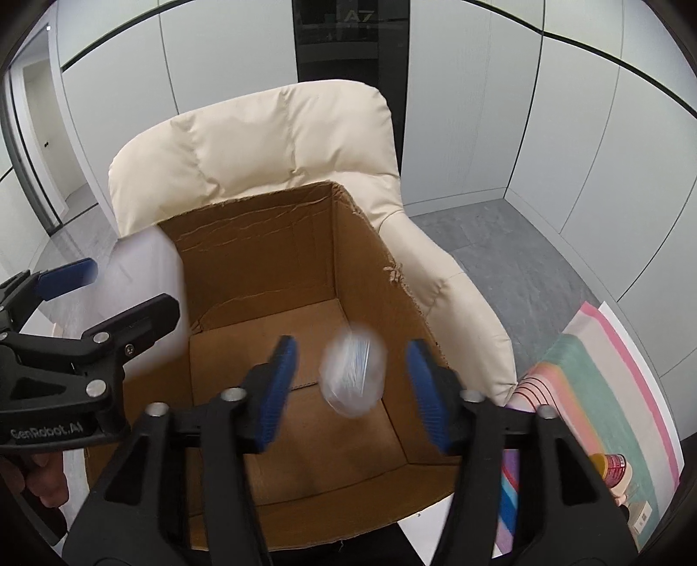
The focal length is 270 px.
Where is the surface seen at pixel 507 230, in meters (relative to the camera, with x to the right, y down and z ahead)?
(0.796, -0.219, 1.178)

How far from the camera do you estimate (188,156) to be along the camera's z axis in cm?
35.4

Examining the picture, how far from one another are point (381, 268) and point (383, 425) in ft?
0.721

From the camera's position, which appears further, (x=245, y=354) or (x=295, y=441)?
(x=245, y=354)

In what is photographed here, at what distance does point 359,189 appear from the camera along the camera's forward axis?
1.400 ft

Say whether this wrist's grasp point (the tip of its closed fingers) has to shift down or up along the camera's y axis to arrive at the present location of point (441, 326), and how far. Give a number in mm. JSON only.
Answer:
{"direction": "down", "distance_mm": 32}

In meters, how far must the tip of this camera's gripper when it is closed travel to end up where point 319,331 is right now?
0.277

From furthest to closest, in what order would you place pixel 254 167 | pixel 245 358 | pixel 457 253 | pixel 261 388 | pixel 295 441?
pixel 457 253 > pixel 254 167 > pixel 245 358 > pixel 295 441 > pixel 261 388

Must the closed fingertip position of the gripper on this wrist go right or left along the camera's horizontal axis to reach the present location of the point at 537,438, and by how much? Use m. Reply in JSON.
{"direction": "right", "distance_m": 0.054}

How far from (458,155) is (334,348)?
1054 millimetres

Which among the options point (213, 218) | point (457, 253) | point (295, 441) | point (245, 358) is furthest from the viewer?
point (457, 253)

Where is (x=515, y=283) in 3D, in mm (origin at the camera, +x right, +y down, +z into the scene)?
(692, 40, 967)

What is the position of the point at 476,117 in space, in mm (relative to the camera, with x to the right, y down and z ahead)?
(541, -670, 914)

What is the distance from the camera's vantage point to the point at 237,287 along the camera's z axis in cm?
35.8

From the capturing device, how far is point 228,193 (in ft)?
1.359

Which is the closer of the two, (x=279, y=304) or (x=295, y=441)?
(x=295, y=441)

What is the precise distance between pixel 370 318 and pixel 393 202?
0.226 metres

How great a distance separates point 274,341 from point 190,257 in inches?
6.93

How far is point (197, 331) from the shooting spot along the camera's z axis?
1.261 ft

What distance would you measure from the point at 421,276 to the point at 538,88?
1305mm

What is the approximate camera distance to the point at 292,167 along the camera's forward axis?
0.430 m

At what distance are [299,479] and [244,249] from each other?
299 mm

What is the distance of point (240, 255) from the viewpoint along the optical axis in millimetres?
319

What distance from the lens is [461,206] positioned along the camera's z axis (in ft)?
4.273

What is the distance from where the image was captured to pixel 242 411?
7.0 centimetres

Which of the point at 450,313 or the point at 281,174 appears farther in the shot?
the point at 281,174

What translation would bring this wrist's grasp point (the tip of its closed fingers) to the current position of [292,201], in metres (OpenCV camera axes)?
(-0.065, -0.116, 0.154)
